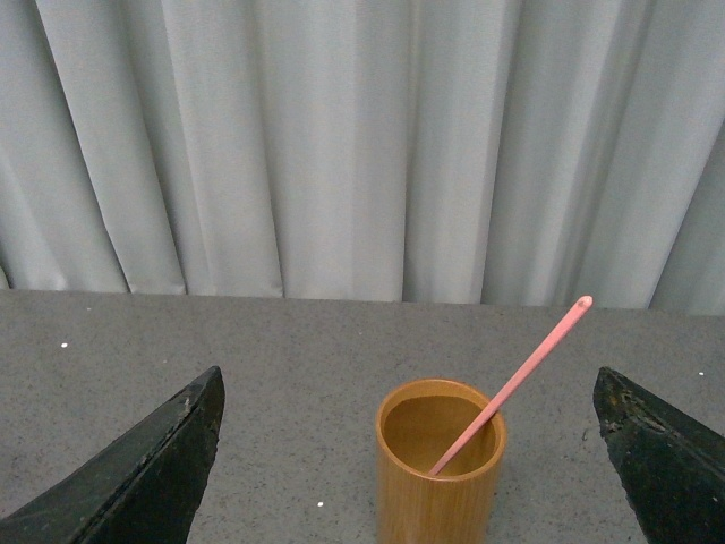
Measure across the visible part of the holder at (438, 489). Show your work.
Physical size: about 7.5 cm
Edge pixels: (377, 461), (501, 461)
Apparent size = 501 - 377 = 124 px
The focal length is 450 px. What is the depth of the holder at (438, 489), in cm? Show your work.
Depth = focal length * physical size / apparent size = 450 * 7.5 / 124 = 27.2 cm
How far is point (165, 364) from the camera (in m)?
0.525
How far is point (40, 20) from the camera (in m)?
0.481
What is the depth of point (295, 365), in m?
0.522
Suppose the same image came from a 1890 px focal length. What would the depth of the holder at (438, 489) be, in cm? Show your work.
Depth = focal length * physical size / apparent size = 1890 * 7.5 / 124 = 114.3 cm
